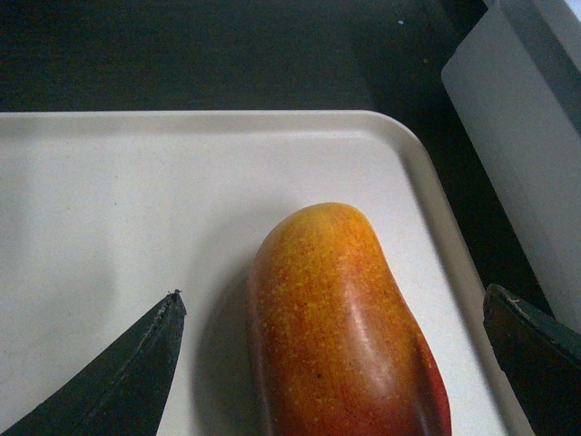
1. Could you check if the mango at (340, 318) is closer to the camera than 3 inches? Write 1 for yes and 0 for no.
0
2. Which one is closer to the lens, the surface at (295, 400) or the surface at (22, 123), in this image?
The surface at (295, 400).
3. How far is it from the surface at (503, 113) over to the surface at (22, 47)?
9.6 inches.
4. How far is the surface at (512, 188) to the mango at (340, 318)?
5.1 inches.
5. Report the point-to-point distance between the surface at (154, 122) and the surface at (222, 113).
1.3 inches.
